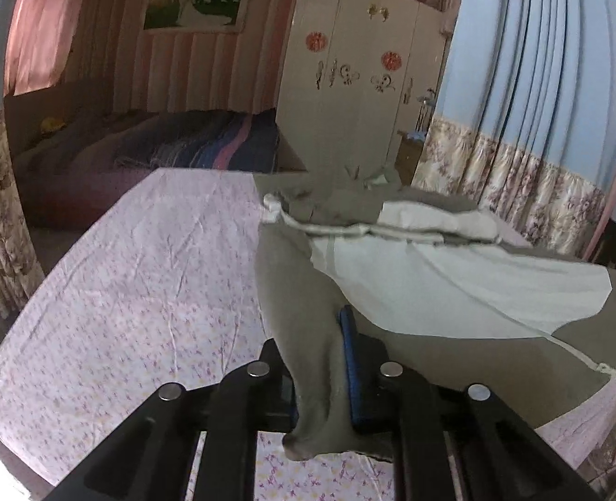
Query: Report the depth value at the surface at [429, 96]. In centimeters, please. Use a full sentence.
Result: The surface at [429, 96] has a depth from the camera of 201.8 cm.
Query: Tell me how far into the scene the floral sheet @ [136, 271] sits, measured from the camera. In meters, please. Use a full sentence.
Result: The floral sheet @ [136, 271] appears at a camera distance of 0.337 m.
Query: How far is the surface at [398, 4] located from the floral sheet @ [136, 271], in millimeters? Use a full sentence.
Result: In the real scene, the surface at [398, 4] and the floral sheet @ [136, 271] are separated by 3138 mm, point to point.
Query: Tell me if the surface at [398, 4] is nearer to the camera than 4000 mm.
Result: Yes.
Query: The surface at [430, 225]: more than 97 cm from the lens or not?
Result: No.
